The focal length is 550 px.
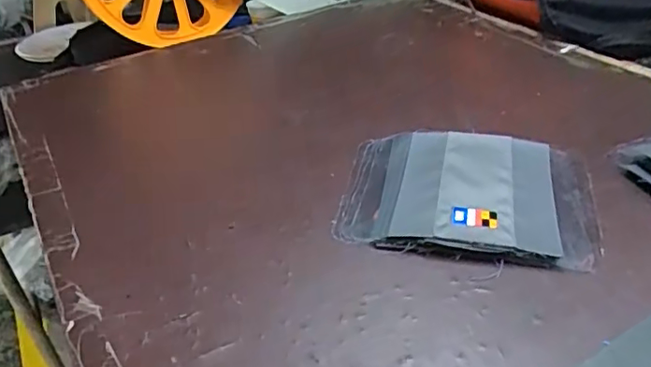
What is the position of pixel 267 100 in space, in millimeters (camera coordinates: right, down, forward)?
(-131, -185, 1229)

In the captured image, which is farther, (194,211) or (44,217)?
(194,211)

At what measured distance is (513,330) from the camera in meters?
0.487

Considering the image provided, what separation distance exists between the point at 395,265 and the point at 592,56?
2.130ft

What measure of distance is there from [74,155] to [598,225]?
109.8cm

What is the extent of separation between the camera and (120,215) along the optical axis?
1.323 m

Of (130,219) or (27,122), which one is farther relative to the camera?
(130,219)

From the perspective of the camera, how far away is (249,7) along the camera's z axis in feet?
4.271

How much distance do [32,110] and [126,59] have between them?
0.850 feet

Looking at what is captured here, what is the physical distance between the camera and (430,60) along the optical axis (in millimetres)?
1000

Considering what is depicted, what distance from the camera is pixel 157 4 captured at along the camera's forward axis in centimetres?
113.9

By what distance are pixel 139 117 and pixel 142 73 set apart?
11.8cm

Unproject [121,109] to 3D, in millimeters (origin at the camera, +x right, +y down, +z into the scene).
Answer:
(-429, -156, 1152)

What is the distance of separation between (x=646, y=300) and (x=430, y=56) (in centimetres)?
61.3

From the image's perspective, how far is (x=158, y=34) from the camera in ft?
4.024

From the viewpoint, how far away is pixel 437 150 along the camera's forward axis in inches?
28.04

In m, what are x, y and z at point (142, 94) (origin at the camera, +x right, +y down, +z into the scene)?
(-0.378, -0.184, 1.133)

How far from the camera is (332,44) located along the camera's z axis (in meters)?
1.077

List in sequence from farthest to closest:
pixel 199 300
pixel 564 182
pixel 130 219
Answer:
pixel 130 219, pixel 564 182, pixel 199 300

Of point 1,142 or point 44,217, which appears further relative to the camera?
point 1,142

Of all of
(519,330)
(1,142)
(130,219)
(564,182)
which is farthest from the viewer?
(130,219)

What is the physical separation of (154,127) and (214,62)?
0.206 m

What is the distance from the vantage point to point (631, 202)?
0.617 m
